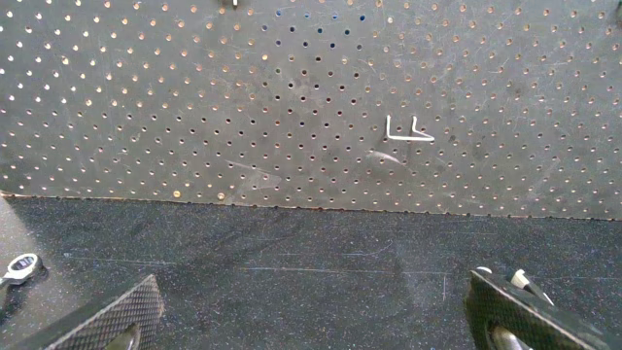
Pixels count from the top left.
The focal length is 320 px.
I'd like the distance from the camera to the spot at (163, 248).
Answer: 31.0cm
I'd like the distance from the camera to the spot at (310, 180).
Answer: 36.0cm
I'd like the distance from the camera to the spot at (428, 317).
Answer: 25.7cm
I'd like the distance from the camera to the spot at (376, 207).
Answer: 37.5cm
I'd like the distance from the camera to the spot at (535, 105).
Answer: 31.9cm
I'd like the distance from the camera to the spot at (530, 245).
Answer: 33.8cm
